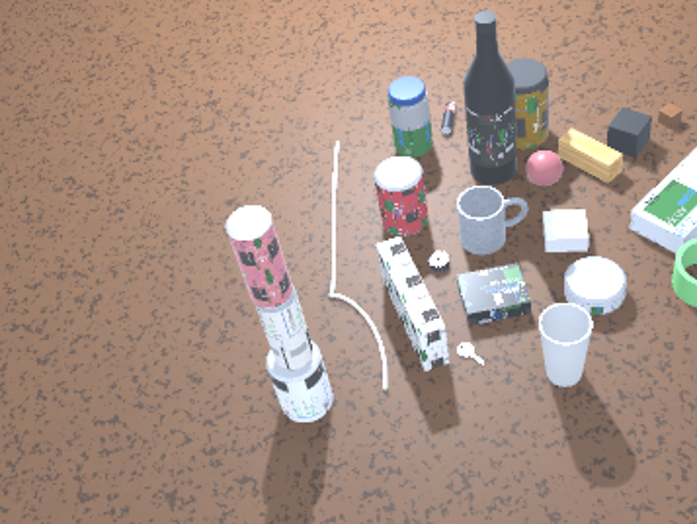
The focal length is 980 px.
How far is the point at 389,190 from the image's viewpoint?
1478 mm

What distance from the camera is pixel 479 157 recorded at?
156.2cm

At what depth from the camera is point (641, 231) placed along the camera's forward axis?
148.2 centimetres

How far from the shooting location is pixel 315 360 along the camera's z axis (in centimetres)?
129.3

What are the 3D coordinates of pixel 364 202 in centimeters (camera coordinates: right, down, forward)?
(2.6, -9.8, 161.7)

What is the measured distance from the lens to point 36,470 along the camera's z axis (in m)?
1.376

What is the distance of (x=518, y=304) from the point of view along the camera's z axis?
1.405 meters

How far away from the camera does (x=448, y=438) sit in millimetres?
1315

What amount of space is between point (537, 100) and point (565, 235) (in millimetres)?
234

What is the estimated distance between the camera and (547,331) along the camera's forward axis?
1.314 m

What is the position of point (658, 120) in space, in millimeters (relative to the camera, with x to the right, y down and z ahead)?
(507, -232, 1629)

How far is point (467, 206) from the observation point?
151.3 centimetres

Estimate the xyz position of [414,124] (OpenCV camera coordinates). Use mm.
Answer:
(108, -224, 1603)

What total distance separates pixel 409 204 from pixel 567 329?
0.320 metres

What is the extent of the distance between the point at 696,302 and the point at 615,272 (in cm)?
11.3
